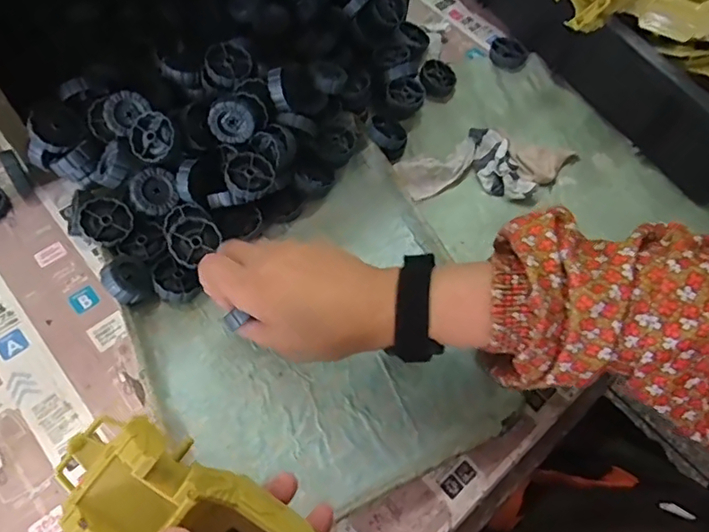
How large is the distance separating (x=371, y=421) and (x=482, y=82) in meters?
0.38

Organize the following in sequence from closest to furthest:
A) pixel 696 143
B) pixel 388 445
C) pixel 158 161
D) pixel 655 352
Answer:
1. pixel 655 352
2. pixel 388 445
3. pixel 158 161
4. pixel 696 143

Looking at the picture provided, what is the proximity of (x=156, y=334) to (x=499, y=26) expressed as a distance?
0.49 metres

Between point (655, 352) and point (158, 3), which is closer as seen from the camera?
point (655, 352)

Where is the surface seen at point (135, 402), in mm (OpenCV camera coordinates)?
(-164, 102, 396)

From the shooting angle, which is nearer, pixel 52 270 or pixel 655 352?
pixel 655 352

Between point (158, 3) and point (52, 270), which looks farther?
point (158, 3)

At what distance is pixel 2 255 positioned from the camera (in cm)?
44.4

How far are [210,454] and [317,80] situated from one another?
0.33 metres

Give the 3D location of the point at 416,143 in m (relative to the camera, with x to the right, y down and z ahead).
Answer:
(0.061, -0.121, 0.527)

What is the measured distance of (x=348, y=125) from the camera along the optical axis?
50.5cm

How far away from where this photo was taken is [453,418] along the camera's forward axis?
0.40 m

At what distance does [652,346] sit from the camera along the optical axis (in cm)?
29.0

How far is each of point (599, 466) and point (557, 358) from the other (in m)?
0.22

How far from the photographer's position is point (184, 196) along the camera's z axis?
438 mm

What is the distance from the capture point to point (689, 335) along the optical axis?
0.912ft

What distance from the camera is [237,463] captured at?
37.2cm

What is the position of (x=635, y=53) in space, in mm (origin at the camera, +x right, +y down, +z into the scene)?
(246, -186, 463)

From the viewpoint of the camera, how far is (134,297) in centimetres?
40.7

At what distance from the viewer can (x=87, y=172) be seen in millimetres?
449

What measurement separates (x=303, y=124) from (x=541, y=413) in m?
0.31

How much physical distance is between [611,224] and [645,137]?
90 mm

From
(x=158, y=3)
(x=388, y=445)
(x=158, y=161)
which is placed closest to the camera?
(x=388, y=445)
